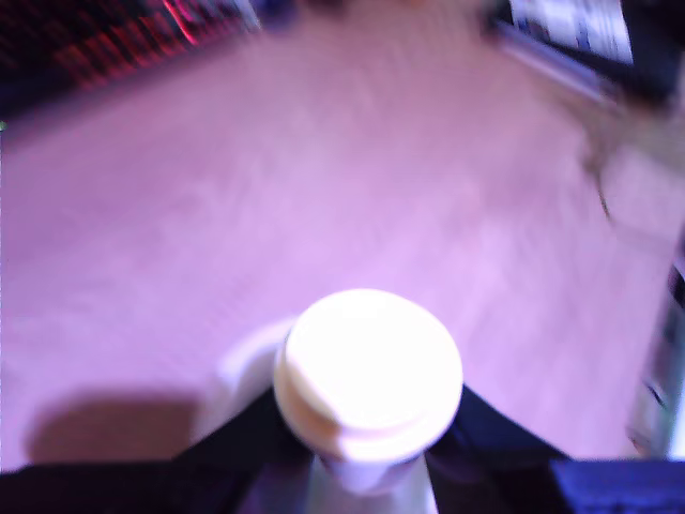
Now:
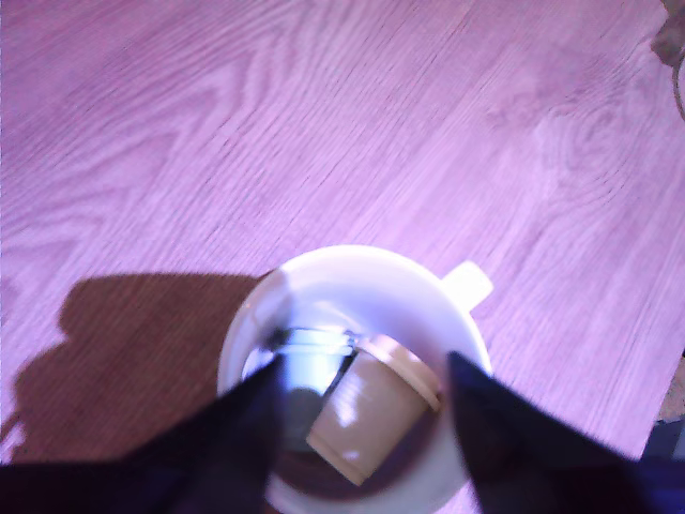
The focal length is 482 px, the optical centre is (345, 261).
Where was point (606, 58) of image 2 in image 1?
[538, 170]
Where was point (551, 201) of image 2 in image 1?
[503, 287]
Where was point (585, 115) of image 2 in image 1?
[526, 215]
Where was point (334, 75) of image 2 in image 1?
[313, 186]
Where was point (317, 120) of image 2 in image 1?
[299, 222]
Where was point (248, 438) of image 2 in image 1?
on the gripper
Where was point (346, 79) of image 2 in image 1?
[323, 189]
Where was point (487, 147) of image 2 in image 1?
[445, 242]
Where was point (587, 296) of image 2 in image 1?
[541, 368]
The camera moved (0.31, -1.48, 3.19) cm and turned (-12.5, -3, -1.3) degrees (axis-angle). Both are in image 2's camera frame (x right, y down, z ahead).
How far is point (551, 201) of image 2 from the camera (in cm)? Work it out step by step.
In image 1: (503, 287)
Lens distortion: small
With the camera's turn undone = (503, 287) rotated by (12.5, 3, 1.3) degrees = (534, 185)
Parallax in x = 534 - 551 = -17 px
Pixels from centre = 534 - 345 = 189 px
Depth = (focal length × move right - pixels from centre × move ahead) / parallax = (482 × 0.31 - 189 × 3.19) / (-17) = (149.42 - 602.91) / (-17) = -453.49 / (-17) = 26.7 cm
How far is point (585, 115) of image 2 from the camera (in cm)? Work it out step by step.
In image 1: (526, 215)
Lens distortion: small
With the camera's turn undone = (526, 215) rotated by (12.5, 3, 1.3) degrees = (567, 107)
Parallax in x = 567 - 585 = -18 px
Pixels from centre = 567 - 345 = 222 px
Depth = (focal length × move right - pixels from centre × move ahead) / parallax = (482 × 0.31 - 222 × 3.19) / (-18) = (149.42 - 708.18) / (-18) = -558.76 / (-18) = 31.0 cm
